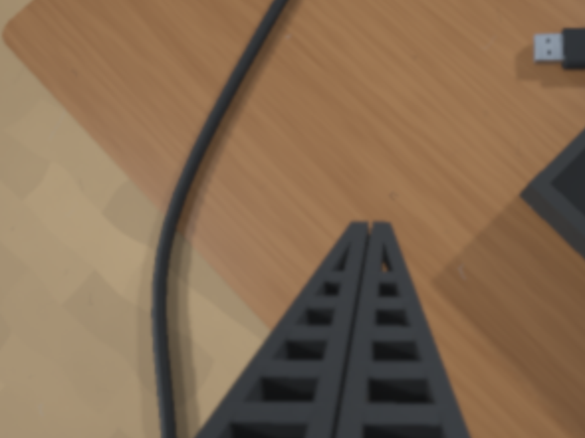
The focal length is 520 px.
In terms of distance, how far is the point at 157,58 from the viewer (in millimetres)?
252

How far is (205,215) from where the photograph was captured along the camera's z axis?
0.236 meters

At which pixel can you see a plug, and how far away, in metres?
(584, 48), 0.191 metres

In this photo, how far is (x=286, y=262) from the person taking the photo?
0.733 ft

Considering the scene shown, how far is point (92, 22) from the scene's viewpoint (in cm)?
26.4

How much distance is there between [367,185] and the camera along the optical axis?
0.218 m

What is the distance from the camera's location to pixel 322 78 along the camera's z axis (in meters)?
0.229

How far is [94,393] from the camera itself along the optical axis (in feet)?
0.784

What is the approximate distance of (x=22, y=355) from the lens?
0.820 ft
